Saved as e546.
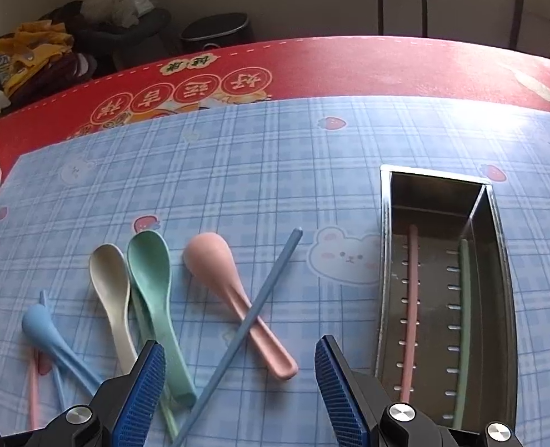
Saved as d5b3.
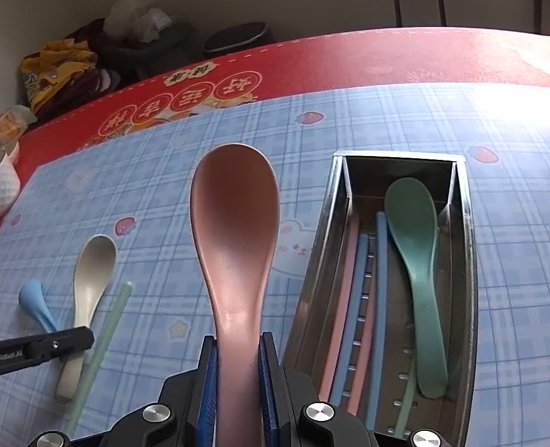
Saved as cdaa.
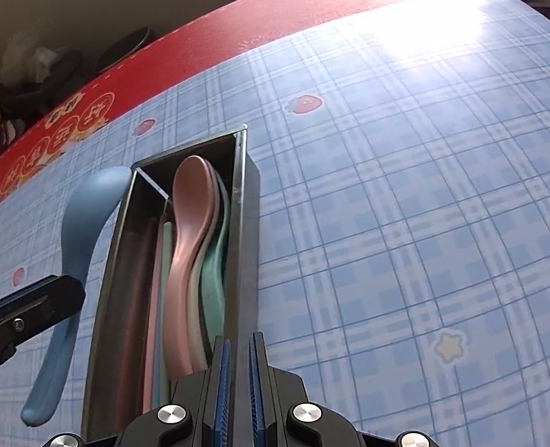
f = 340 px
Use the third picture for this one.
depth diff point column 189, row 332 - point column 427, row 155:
-1.4 inches
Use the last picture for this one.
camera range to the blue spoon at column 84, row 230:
6.1 inches
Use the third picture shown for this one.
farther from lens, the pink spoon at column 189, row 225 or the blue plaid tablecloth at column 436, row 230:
the pink spoon
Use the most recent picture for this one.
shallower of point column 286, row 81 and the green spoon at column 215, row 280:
the green spoon at column 215, row 280
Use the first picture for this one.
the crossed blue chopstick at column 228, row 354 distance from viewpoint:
8.5 inches
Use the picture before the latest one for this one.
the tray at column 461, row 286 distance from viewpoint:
6.7 inches
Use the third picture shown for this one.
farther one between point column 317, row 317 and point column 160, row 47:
point column 160, row 47
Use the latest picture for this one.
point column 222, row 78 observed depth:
13.4 inches
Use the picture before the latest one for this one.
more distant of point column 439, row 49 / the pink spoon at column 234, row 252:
point column 439, row 49
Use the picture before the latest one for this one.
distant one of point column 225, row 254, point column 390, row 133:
point column 390, row 133
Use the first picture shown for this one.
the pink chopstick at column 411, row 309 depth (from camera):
8.9 inches
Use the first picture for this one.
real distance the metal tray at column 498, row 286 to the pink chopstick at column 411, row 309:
2.6 inches
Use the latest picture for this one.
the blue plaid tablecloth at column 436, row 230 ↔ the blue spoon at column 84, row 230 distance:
7.5 inches
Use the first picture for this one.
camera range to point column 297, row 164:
13.1 inches
